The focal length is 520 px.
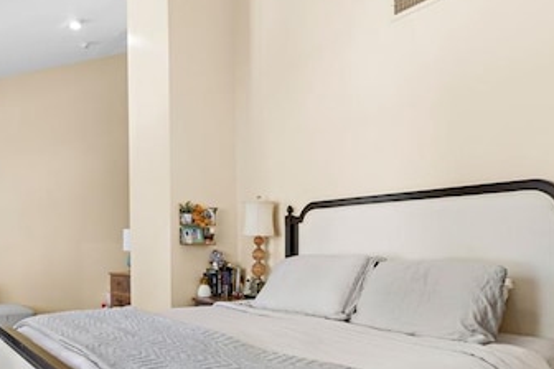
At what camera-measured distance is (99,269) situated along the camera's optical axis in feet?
21.2

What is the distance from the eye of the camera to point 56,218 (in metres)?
6.23

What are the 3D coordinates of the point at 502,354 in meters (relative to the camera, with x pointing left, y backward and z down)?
(-0.78, -1.86, 0.60)

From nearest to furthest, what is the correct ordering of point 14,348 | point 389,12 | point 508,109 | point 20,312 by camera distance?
point 14,348 → point 508,109 → point 389,12 → point 20,312

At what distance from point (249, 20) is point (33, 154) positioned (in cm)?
342

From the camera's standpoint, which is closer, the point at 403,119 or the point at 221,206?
the point at 403,119

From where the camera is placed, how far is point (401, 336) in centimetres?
216

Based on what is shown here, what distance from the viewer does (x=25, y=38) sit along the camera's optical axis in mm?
4797

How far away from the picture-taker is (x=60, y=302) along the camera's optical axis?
6.12 meters

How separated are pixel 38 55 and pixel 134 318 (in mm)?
4196

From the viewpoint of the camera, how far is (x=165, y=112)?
4104mm

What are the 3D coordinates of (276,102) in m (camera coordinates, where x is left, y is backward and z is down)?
(0.02, -3.99, -0.59)

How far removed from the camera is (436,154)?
2.93 meters

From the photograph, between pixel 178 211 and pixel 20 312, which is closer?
pixel 178 211

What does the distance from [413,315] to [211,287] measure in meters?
2.01

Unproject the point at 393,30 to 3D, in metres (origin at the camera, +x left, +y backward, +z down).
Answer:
(-0.65, -3.22, -0.86)

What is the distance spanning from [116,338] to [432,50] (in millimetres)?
2222

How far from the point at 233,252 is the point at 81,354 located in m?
2.56

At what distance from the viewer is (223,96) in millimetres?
4334

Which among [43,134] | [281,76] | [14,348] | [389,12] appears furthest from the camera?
[43,134]

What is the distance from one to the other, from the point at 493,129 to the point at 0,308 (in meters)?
4.97

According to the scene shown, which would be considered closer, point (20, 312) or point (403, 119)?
point (403, 119)

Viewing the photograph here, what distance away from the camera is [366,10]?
338 centimetres
